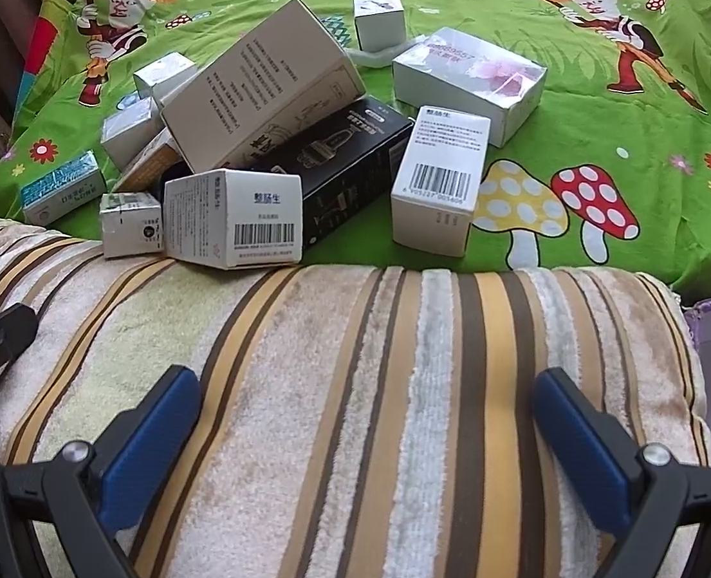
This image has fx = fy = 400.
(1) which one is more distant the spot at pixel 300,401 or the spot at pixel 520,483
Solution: spot at pixel 300,401
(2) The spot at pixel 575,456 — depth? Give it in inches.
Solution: 3.1
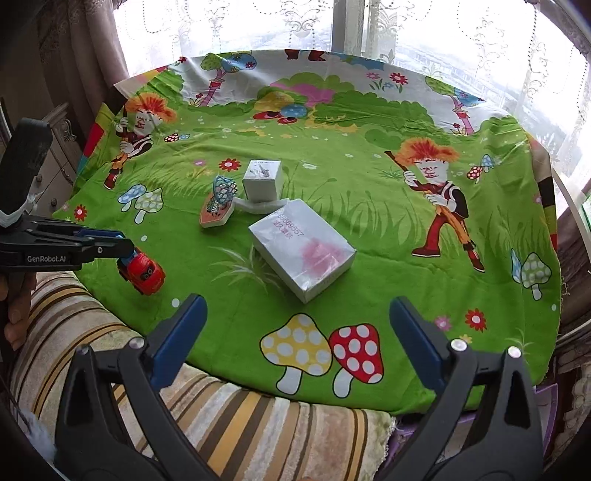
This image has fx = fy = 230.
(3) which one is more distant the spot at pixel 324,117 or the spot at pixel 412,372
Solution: spot at pixel 324,117
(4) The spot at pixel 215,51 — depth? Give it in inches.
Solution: 19.1
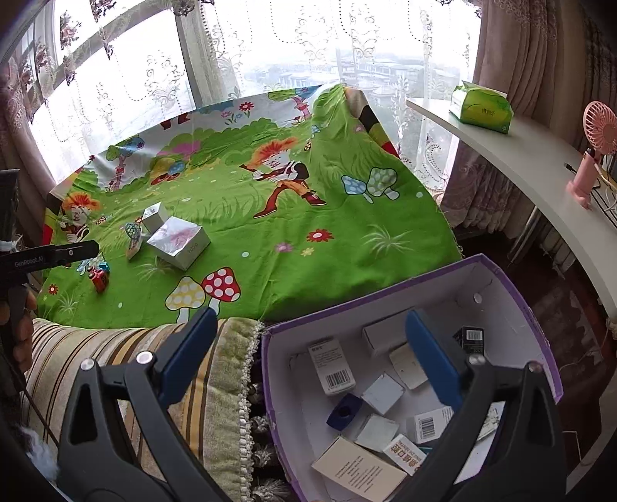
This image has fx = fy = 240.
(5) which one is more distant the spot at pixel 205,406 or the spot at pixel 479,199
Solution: spot at pixel 479,199
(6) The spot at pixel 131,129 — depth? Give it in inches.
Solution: 22.2
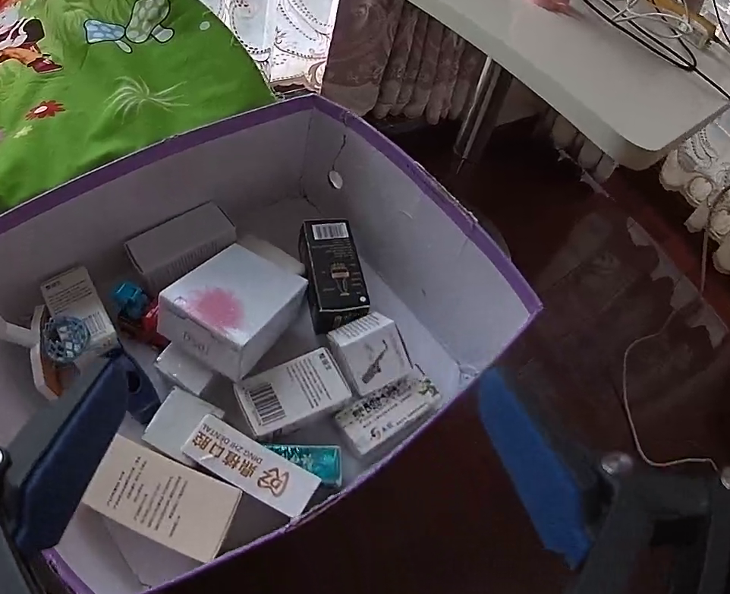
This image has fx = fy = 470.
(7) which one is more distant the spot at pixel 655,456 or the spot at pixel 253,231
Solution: spot at pixel 655,456
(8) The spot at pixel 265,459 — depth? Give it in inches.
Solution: 10.2
